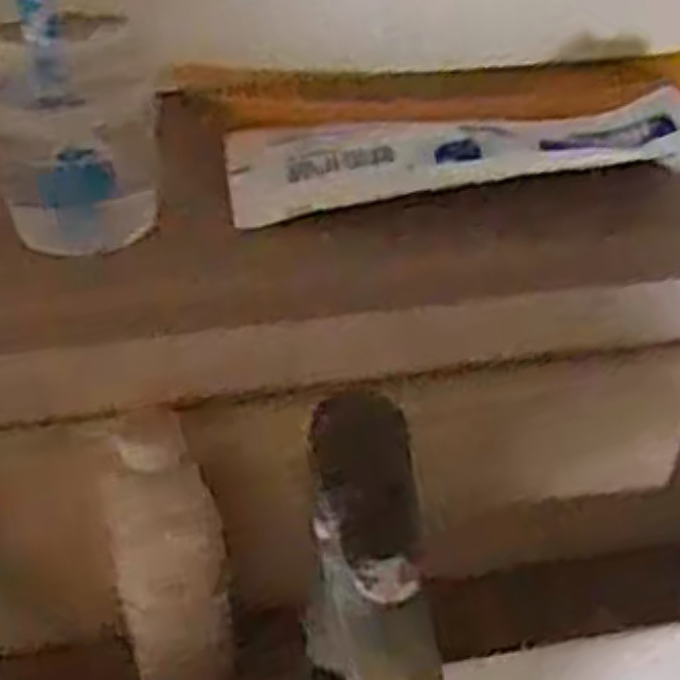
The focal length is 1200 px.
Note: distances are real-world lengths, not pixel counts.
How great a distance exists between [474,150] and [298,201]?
0.07 metres

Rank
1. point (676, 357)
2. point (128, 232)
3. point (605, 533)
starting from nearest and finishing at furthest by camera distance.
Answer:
point (128, 232) → point (676, 357) → point (605, 533)

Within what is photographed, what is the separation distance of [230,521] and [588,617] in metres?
0.27

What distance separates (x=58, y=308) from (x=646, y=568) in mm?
508

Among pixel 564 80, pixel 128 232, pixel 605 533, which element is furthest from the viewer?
pixel 605 533

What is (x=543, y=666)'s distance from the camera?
0.73 m

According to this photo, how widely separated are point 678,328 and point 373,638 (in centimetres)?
30.7

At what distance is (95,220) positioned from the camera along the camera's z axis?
0.43 metres

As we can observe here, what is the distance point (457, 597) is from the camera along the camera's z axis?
0.85m

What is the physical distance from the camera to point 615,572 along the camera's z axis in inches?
32.12

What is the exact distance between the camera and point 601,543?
0.82 m

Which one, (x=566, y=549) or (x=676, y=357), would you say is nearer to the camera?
(x=676, y=357)

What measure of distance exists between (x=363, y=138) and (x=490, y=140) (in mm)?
46

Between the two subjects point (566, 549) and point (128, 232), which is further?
point (566, 549)

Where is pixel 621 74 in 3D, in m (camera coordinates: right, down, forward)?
(0.117, -0.110, 0.500)

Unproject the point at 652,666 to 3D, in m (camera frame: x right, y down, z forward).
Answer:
(0.187, 0.196, 0.703)

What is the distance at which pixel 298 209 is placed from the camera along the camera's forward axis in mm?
429

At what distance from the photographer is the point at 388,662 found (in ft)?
1.62

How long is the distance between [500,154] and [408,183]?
3.4cm

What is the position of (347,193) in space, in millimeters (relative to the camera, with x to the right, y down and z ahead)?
(3, -52, 431)

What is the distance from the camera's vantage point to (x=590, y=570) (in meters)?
0.82

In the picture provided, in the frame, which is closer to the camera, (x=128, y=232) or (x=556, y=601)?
(x=128, y=232)

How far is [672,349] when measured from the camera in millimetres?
712
